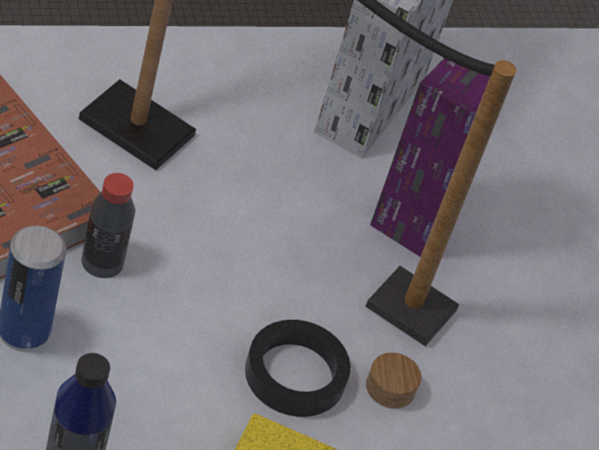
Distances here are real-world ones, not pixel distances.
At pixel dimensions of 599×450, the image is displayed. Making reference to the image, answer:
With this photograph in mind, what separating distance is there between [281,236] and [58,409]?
42.4cm

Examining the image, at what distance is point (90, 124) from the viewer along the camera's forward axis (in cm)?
224.9

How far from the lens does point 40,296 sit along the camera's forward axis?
1978 mm

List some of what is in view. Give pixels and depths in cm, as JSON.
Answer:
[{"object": "can", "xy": [31, 286], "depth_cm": 196.4}]

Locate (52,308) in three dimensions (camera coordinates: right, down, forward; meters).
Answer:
(-0.240, 0.081, 2.011)

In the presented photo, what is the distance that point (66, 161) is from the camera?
217.0 cm

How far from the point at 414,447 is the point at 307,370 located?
0.442 ft

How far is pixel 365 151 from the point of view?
2.303m

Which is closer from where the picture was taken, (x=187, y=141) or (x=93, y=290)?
(x=93, y=290)

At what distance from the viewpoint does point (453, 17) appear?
3724mm

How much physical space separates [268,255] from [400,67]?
25.4cm

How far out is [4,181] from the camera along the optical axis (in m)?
2.134

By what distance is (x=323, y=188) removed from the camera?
226.6 cm

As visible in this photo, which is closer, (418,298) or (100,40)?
(418,298)

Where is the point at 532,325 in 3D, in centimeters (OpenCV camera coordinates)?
(24.8, 10.6, 219.9)

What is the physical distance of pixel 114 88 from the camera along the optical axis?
2280 millimetres

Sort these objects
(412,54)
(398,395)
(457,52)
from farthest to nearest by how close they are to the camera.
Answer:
(412,54) > (398,395) > (457,52)

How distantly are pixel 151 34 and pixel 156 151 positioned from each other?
0.467 feet
